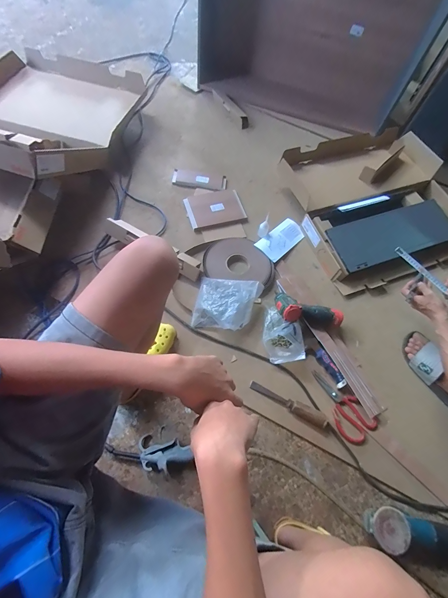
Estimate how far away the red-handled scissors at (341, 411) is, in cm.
81.0
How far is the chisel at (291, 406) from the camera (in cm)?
79.5
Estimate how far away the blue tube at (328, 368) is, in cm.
84.8
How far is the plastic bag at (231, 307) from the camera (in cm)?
90.0
